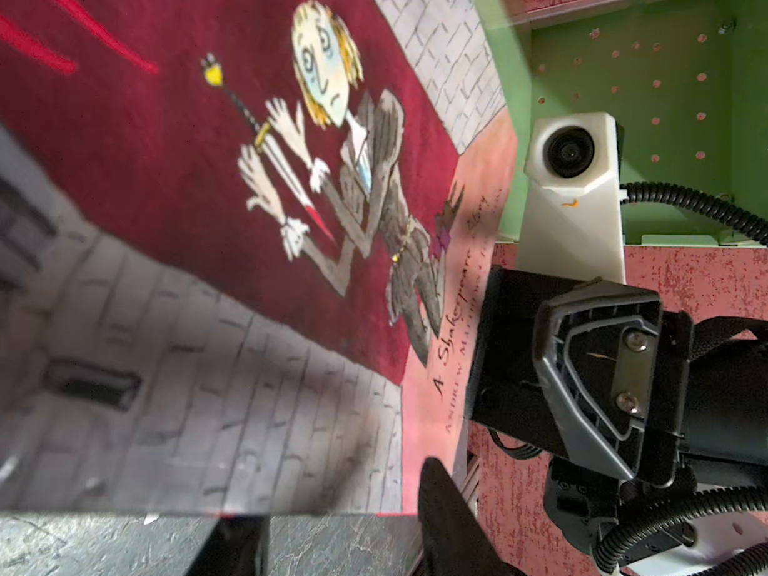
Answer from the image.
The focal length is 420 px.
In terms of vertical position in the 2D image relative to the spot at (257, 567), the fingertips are further up.
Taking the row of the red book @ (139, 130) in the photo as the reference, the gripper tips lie below it.
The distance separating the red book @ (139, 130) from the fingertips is 3 inches.
